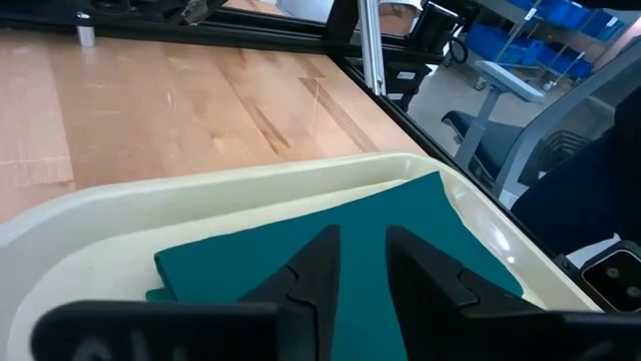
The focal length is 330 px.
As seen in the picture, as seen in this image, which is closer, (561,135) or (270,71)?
(270,71)

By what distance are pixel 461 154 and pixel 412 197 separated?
1000mm

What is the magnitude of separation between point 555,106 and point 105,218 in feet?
3.783

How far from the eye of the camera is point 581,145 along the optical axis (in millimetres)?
1044

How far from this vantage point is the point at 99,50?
295 millimetres

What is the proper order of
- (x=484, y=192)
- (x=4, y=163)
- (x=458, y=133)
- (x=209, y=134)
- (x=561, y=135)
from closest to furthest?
(x=4, y=163) → (x=209, y=134) → (x=484, y=192) → (x=561, y=135) → (x=458, y=133)

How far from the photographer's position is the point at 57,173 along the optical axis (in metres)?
0.193

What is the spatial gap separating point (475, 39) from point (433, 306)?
3687 mm

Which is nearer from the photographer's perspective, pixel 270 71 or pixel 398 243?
pixel 398 243

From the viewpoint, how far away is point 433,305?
65mm

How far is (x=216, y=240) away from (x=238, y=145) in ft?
0.359

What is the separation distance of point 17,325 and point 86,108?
162 mm

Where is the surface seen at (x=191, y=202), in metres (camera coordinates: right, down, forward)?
(-0.080, 0.011, 0.196)

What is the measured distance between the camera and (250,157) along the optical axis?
26.3cm

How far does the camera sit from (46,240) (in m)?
0.153

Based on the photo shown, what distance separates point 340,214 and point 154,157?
13.7 cm

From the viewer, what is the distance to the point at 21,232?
0.145 metres

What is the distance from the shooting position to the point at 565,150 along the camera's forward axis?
3.427 feet

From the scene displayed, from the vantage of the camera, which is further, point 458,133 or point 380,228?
point 458,133

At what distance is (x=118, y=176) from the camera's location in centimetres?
20.6

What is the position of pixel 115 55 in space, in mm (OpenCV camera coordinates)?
(-193, -119, 299)

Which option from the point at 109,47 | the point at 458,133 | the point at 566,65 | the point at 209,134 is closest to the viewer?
the point at 209,134

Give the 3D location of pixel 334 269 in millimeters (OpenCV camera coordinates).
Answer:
(3, 21, 80)
